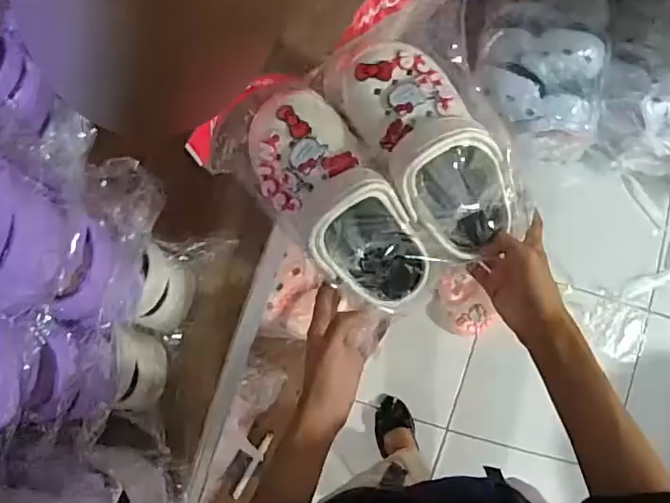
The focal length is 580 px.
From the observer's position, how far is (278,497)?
1.445ft

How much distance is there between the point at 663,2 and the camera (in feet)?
2.930

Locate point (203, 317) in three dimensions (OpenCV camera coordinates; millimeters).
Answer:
(-126, 63, 543)

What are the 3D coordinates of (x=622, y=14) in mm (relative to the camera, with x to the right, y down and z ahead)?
(541, -452, 937)

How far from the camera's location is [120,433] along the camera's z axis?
0.454 m

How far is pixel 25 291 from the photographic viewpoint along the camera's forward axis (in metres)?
0.270

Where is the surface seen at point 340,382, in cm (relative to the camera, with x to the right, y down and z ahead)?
(0.3, 10.6, 46.3)

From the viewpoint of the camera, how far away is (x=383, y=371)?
1282mm

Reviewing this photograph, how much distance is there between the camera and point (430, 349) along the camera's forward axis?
128.1cm

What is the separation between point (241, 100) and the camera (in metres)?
0.457

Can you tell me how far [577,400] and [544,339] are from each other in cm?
6.0

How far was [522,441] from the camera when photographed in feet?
3.897

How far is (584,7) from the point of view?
93.5 centimetres
